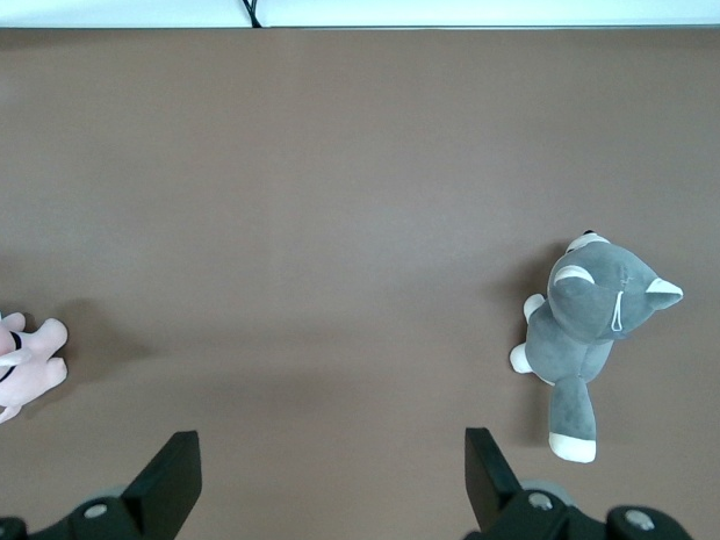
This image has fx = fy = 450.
From where the picture was taken, pixel (230,27) is about 64.2 centimeters away.
The scene depth at pixel (653,359) is 63.2 centimeters.
Along the camera's viewing axis, pixel (153,344) is 63.6 centimeters out.
In this image, the depth of pixel (27,134) is roughly 64.0 centimeters.
The straight-line distance between pixel (517,391) and pixel (27,134) is 78.9 centimeters.
Along the camera's viewing axis, pixel (443,367) is 63.5 centimeters out.
